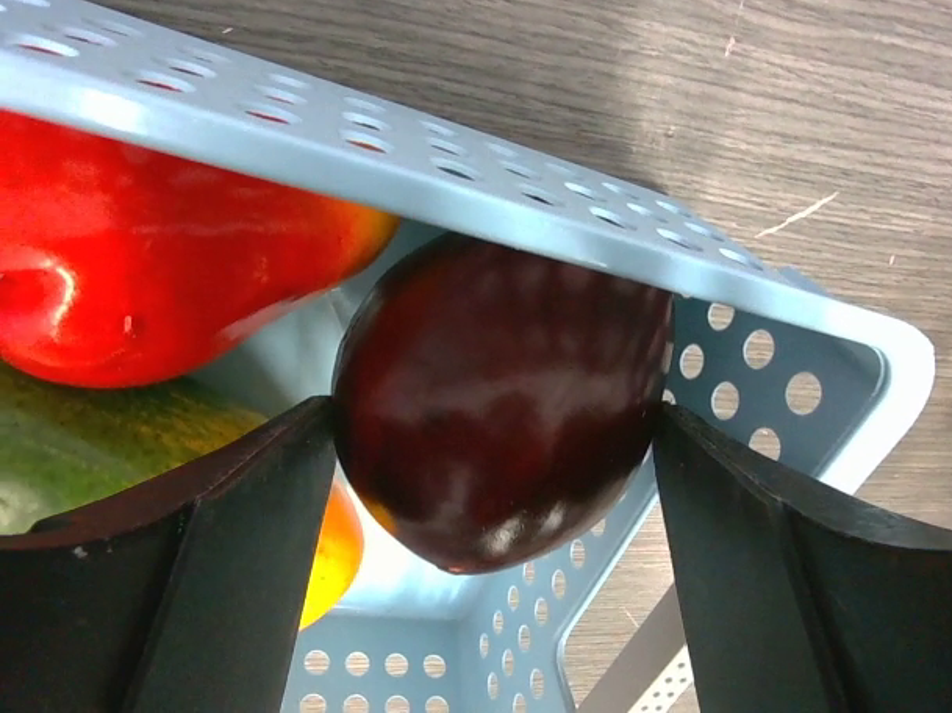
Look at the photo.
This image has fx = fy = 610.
Input: Which sideways direction is toward the light-blue perforated plastic basket at (810, 377) for the gripper, left or right?
A) left
B) right
Output: B)
Input: Given the fingertips' 2 cm straight-line range, does the glossy dark purple toy fruit at (497, 380) lie out of range?
A) No
B) Yes
Output: B)
